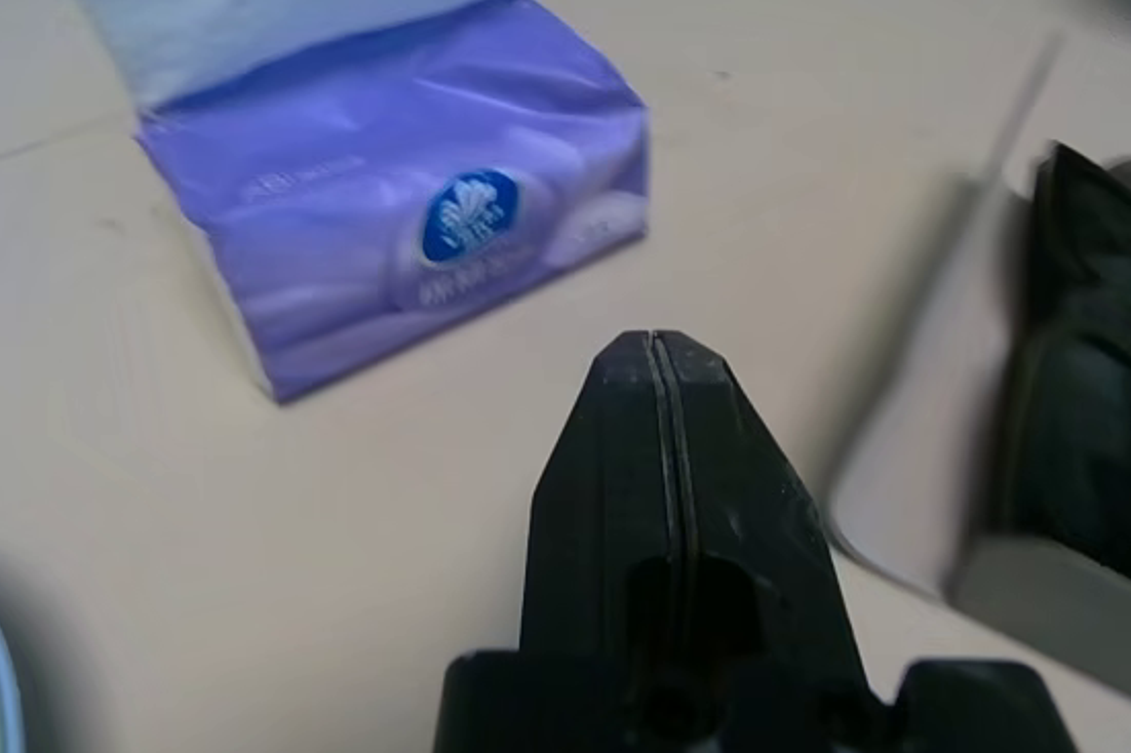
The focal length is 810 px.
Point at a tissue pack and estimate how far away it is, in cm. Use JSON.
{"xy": [401, 218], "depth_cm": 18.9}
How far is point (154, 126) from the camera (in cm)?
19.0
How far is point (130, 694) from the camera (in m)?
0.151
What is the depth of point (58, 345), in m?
0.227
